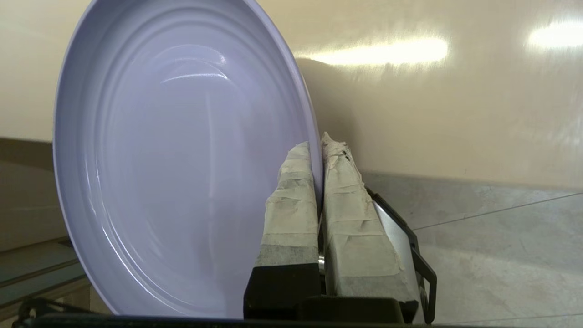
Prompt: Camera distance of point (287, 60), in mm? Reply in plain English.
Response: It's 111 millimeters away.

Prompt: Which is closer: point (150, 103), point (242, 27)? Reply in plain English.
Response: Looks like point (242, 27).

Prompt: What's the camera depth reading for point (200, 46), in mm? Reply in plain English.
Response: Its depth is about 164 millimeters.

Prompt: Depth estimate for point (190, 239), please. Answer in mm. Reply in plain English.
Response: I'd say 182 millimeters.

Prompt: Please determine how far apart point (150, 103) and point (242, 27) are. Answer in mm. Reply in plain English.
Response: My estimate is 81 millimeters.

Prompt: What is the distance between the camera and point (310, 176), in mm? Reply in plain English.
Response: Around 108 millimeters.

Prompt: In this picture, how far from the camera is point (134, 238), in mm? Reply in plain English.
Response: Somewhere near 195 millimeters.

